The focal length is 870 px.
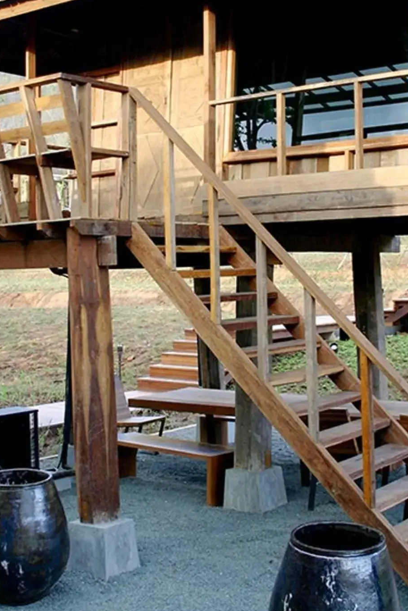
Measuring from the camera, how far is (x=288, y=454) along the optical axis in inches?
467

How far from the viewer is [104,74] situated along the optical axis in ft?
33.6

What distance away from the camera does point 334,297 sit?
23.6 metres

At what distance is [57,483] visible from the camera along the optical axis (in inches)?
402

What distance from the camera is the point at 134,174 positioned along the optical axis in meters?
7.29

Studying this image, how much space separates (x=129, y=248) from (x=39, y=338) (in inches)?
586

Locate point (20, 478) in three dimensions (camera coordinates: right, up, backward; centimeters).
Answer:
(-146, -137, -697)

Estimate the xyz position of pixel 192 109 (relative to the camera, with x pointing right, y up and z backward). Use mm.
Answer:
(-121, 2133, -9300)

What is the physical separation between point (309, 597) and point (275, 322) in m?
3.45

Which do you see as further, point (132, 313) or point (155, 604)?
point (132, 313)

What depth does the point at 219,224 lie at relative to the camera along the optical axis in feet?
26.2

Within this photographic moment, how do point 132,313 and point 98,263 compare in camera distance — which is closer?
point 98,263

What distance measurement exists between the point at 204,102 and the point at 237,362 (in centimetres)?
310

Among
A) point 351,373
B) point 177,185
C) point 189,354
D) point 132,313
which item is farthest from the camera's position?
point 132,313

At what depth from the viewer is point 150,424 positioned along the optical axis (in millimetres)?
13745

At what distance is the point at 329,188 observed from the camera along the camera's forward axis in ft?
25.4

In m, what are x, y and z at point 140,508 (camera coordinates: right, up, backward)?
(-0.67, -2.12, -9.24)

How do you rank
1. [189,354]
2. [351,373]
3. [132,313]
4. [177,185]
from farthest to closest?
[132,313]
[189,354]
[177,185]
[351,373]

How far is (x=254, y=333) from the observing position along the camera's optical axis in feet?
35.8

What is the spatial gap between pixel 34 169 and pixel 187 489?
4262mm

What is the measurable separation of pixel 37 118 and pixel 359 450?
13.9 ft

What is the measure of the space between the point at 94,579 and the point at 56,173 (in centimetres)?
1098
